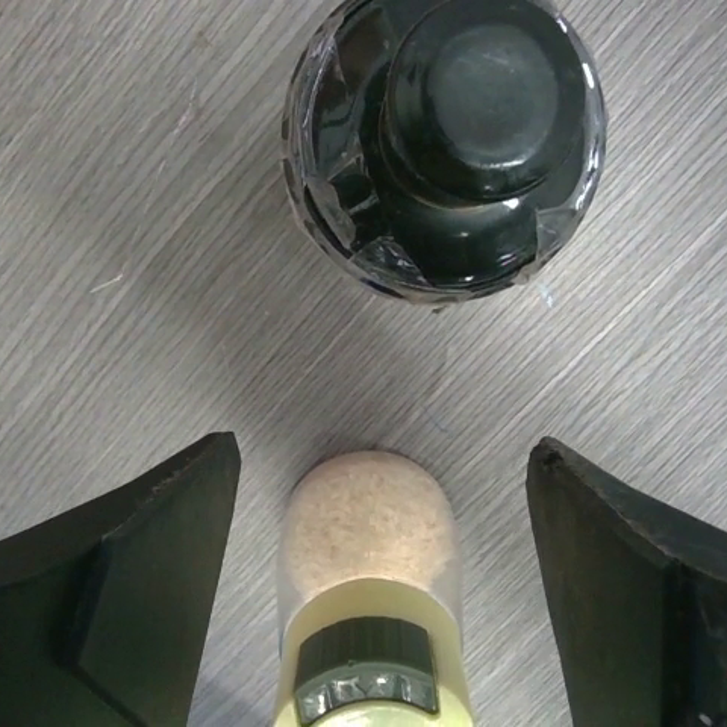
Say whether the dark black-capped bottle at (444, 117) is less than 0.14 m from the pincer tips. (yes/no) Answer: Yes.
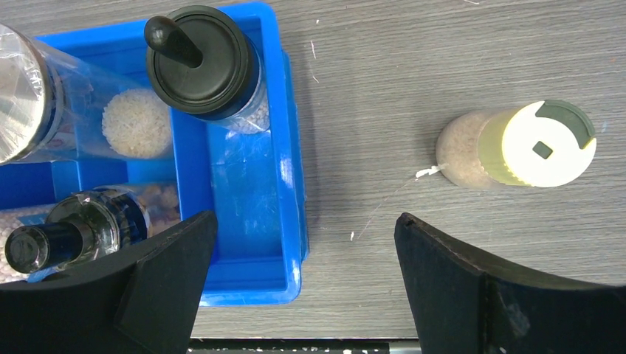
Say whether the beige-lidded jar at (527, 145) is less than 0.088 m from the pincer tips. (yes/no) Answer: No.
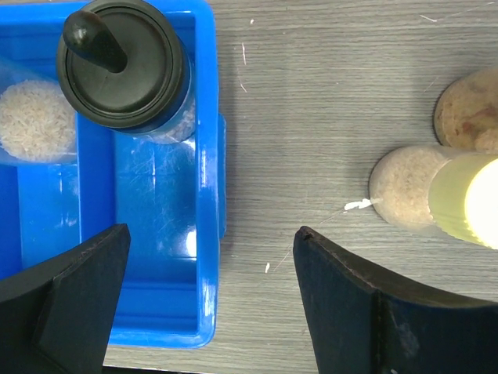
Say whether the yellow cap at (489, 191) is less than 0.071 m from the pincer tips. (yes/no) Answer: No.
